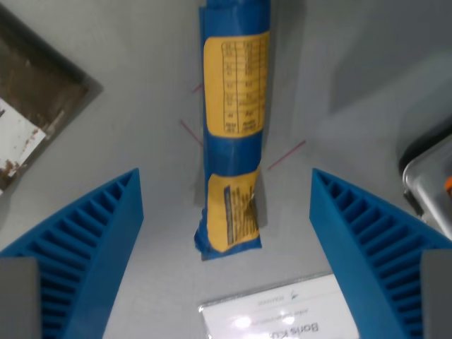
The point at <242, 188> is 32 mm above the tabletop.
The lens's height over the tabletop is 241 mm.
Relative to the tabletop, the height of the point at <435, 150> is 17 mm.
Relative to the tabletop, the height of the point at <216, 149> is 29 mm.
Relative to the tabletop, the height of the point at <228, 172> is 33 mm.
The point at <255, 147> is 29 mm above the tabletop.
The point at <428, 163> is 18 mm above the tabletop.
